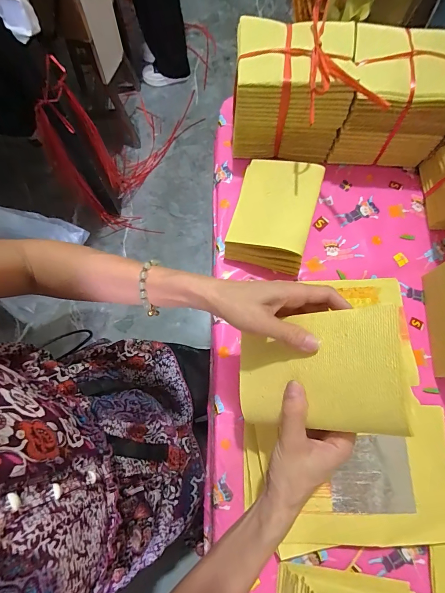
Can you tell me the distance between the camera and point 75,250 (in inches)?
13.47

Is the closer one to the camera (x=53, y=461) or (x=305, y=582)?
(x=53, y=461)

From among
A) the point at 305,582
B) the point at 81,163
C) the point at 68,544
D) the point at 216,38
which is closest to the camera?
the point at 68,544

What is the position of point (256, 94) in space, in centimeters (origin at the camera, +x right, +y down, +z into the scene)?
(4.7, -27.8, 44.1)

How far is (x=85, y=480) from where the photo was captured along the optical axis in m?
0.292

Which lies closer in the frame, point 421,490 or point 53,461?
point 53,461

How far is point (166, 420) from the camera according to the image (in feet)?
1.708

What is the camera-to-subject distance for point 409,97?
43.6 centimetres

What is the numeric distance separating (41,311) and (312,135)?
84.0 centimetres

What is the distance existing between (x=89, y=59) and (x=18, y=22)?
0.885m

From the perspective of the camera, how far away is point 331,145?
0.514 m

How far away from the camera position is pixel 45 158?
1.140 m

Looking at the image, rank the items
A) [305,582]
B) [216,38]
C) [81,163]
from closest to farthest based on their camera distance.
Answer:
[305,582], [81,163], [216,38]

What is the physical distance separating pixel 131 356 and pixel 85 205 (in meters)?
0.924

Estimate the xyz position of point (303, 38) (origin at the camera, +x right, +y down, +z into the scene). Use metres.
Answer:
(0.114, -0.359, 0.451)

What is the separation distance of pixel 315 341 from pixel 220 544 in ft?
0.742

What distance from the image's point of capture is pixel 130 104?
1.526 m

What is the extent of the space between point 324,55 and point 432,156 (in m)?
0.244

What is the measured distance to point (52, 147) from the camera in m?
1.099

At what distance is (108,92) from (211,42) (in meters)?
0.607

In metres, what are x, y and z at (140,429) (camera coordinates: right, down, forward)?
(-0.129, 0.210, 0.467)

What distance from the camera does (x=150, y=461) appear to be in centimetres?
46.8

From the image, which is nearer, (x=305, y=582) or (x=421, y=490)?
(x=305, y=582)
